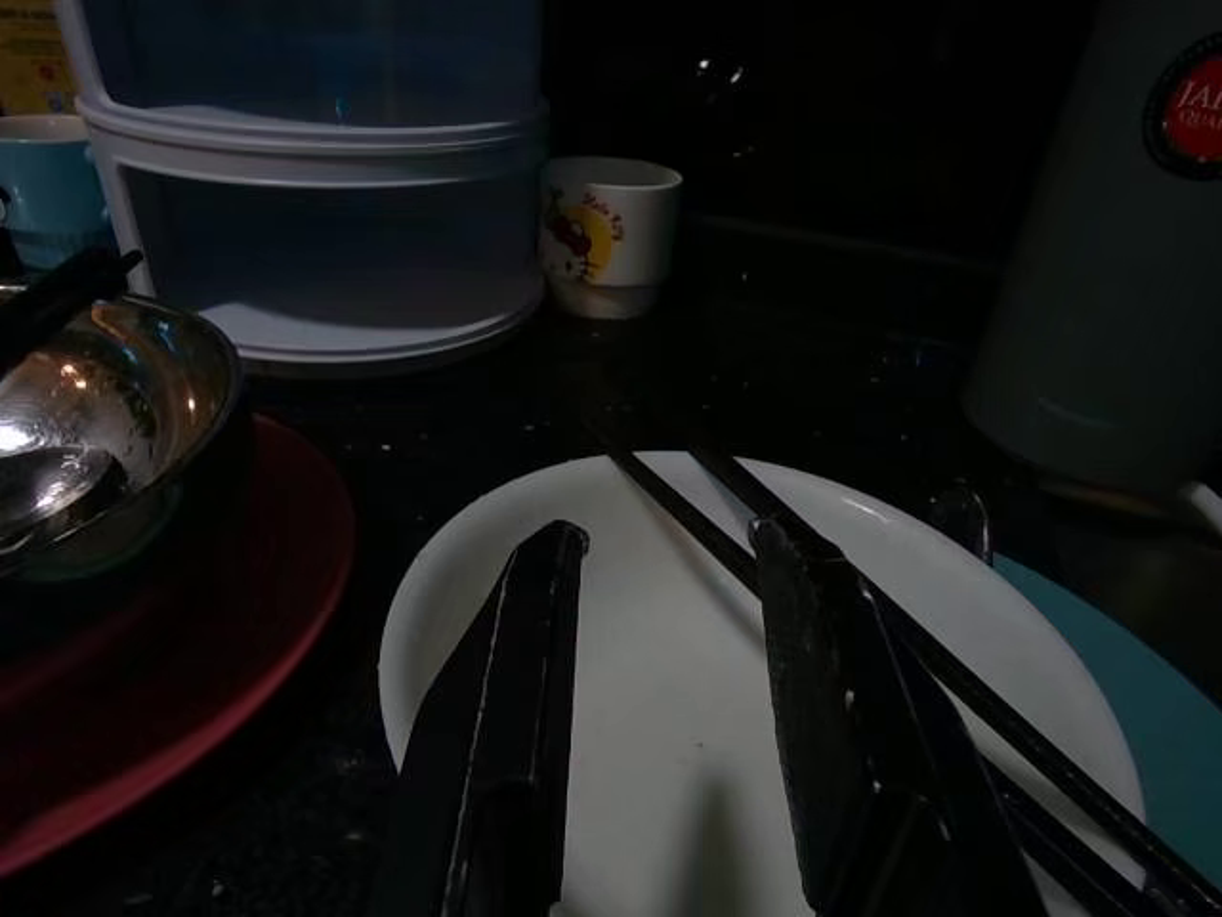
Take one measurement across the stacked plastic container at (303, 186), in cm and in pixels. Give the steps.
True size ≈ 20.1 cm
Edges: (104, 186), (537, 186)
Size in pixels = 537 - 104 = 433 px
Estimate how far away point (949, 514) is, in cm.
24.8
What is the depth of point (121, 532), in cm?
16.6
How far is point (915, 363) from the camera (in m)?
0.436
